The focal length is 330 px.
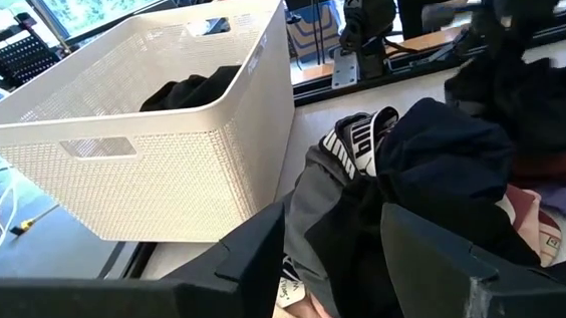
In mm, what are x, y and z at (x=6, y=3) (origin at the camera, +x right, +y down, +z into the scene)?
(-2430, -1368, 2942)

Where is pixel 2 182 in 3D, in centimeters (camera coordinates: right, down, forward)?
(-295.4, 24.4, 349.3)

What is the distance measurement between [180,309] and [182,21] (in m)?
0.651

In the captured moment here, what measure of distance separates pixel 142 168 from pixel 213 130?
4.14 inches

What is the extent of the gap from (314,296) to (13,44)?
246.0 centimetres

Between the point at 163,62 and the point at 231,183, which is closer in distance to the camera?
the point at 231,183

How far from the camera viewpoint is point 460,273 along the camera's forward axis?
60 mm

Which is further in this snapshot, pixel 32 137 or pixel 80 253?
pixel 80 253

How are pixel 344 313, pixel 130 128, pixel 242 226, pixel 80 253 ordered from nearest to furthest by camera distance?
pixel 242 226 → pixel 344 313 → pixel 130 128 → pixel 80 253

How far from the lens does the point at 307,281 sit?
0.269m

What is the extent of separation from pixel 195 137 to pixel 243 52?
13.82 inches

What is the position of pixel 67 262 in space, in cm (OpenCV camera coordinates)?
(-135.7, 65.3, 207.1)

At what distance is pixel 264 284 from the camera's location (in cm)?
7.6

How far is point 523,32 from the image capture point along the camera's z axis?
1.083 ft

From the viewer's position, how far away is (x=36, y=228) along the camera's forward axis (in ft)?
8.337

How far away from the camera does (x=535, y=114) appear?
316mm

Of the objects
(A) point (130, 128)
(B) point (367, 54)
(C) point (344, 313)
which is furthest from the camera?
(B) point (367, 54)

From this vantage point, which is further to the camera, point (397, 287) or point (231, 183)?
point (231, 183)

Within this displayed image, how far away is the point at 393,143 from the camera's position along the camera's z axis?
0.949 feet

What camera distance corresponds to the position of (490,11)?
0.335 meters

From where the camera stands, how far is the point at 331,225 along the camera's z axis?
26.0 centimetres

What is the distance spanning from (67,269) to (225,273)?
2.445 m

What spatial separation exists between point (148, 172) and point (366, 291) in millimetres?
249
